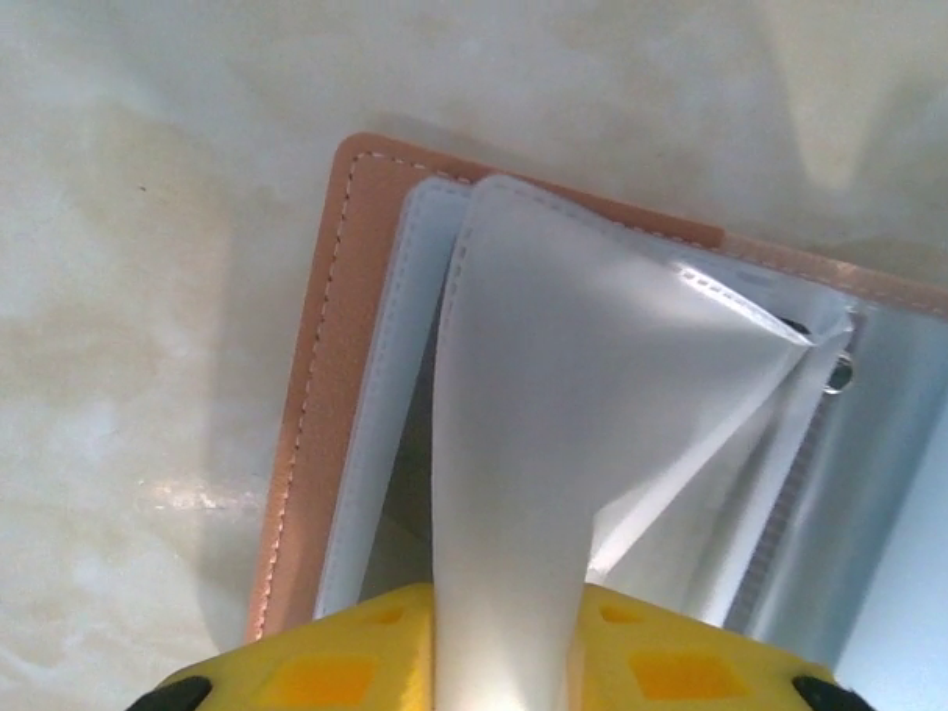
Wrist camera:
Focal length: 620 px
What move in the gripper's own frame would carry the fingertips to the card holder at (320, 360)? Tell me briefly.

Shift 0.029m to the left, 0.033m up and 0.020m forward.

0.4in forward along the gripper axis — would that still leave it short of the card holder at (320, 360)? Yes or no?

Yes

